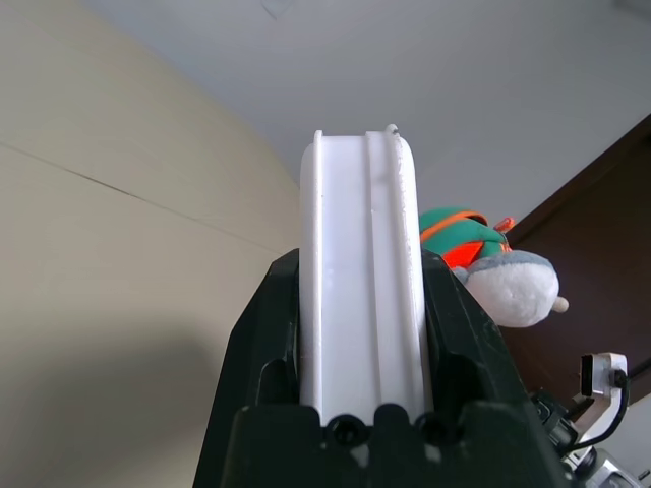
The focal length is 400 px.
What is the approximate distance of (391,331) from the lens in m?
0.087

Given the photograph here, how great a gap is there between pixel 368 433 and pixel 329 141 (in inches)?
2.73

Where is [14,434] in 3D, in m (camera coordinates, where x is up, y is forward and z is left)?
(-0.085, 0.179, 0.140)

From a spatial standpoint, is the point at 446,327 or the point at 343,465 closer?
the point at 343,465

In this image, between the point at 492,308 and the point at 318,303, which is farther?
the point at 492,308

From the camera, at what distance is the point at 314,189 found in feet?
0.321

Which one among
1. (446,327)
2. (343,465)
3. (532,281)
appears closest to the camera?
(343,465)

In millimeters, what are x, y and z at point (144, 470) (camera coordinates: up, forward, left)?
(-121, 214, 98)

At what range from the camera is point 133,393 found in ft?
0.797

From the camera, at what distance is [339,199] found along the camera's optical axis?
0.321 feet

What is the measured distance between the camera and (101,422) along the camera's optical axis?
214mm

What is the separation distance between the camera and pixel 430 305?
0.299 ft

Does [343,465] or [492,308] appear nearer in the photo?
[343,465]

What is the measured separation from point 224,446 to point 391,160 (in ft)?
0.240

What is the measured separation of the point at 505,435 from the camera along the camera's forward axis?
61 millimetres

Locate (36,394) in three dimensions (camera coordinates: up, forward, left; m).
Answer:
(-0.074, 0.198, 0.144)

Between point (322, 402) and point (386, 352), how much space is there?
0.055 feet

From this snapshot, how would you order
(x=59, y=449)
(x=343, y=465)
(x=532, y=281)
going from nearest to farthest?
(x=343, y=465)
(x=59, y=449)
(x=532, y=281)

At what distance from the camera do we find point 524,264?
35.2cm

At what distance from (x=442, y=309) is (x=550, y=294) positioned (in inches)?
12.17

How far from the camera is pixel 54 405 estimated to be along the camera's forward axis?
201mm

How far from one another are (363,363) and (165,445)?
204 millimetres

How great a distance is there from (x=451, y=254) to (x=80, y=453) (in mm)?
321
